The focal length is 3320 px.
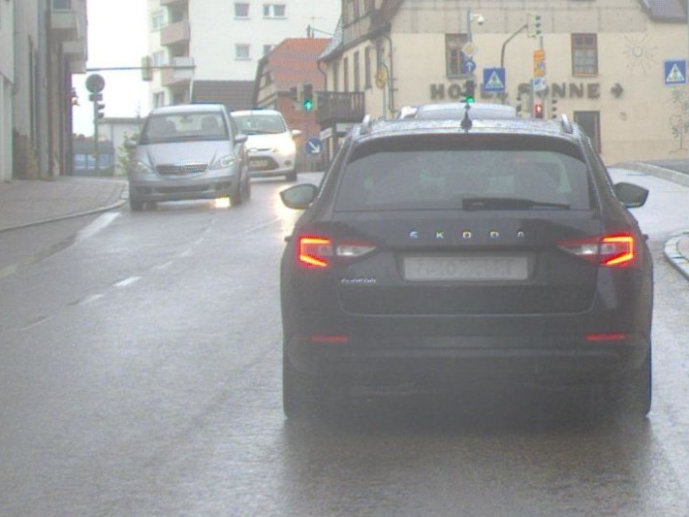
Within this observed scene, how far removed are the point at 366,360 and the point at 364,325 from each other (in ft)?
0.53

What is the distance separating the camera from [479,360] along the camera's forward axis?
1472 centimetres

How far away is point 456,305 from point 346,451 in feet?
2.70

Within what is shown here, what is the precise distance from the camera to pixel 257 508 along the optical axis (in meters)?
12.7

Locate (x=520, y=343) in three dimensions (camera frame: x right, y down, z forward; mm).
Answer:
(784, 376, 14759)

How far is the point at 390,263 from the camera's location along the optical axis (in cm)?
1492

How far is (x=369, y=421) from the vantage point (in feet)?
48.7

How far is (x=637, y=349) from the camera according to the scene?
14814mm

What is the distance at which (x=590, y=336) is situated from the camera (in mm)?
14716

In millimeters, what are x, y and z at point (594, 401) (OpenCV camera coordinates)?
(1155, 655, 15382)

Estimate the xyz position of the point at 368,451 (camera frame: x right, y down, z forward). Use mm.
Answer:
(107, 843, 14690)

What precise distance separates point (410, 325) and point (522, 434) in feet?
2.51

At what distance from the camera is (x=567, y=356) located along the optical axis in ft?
48.5

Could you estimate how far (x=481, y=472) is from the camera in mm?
14147

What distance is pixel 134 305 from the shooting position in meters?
26.6

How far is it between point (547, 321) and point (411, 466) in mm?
887
